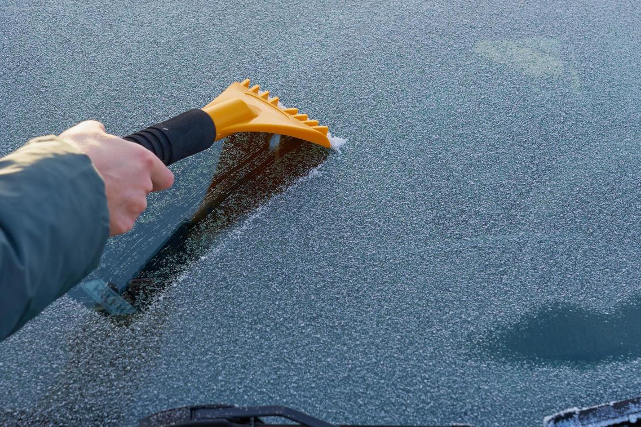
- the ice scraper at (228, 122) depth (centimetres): 72.9
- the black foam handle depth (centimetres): 69.2
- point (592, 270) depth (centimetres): 65.8
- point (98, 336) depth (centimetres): 58.8
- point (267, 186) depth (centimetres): 70.9
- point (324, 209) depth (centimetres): 68.6
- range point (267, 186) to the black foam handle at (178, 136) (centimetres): 8.9
